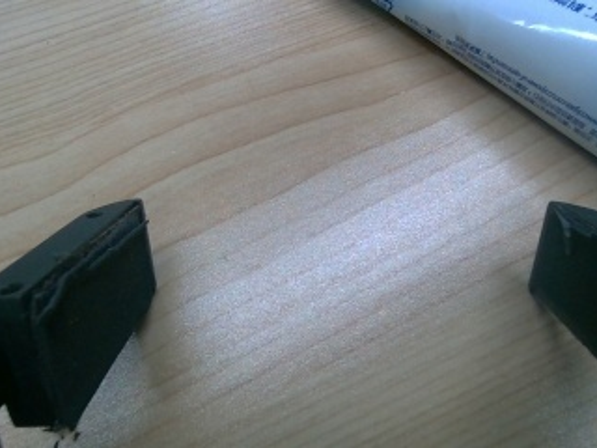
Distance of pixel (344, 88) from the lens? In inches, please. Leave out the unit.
4.8
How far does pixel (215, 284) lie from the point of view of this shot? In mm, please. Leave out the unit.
100
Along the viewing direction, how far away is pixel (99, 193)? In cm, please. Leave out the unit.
11.0
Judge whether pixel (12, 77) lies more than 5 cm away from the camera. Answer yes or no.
Yes
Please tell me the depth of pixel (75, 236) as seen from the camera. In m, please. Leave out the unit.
0.072
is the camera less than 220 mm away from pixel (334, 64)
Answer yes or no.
Yes
